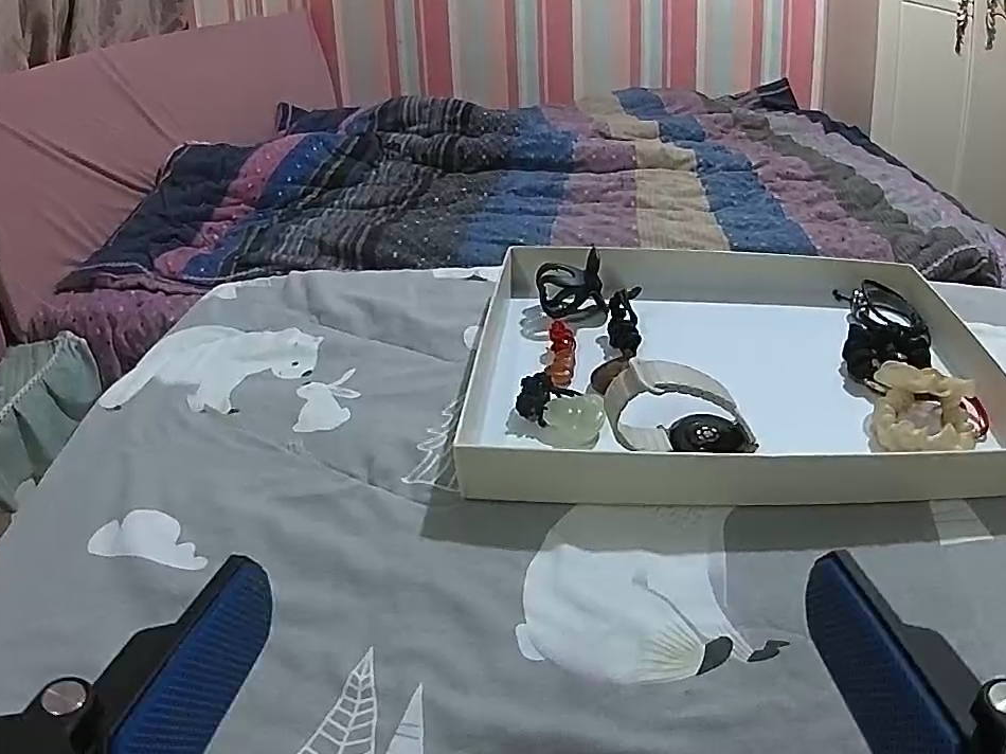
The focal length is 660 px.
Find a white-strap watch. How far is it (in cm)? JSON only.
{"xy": [696, 432], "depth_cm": 33.6}
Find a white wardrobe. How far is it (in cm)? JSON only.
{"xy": [996, 40], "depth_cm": 176.2}
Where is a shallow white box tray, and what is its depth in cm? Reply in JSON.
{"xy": [760, 322], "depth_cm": 46.1}
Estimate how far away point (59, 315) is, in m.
1.122
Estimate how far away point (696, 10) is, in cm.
243.4
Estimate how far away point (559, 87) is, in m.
2.695
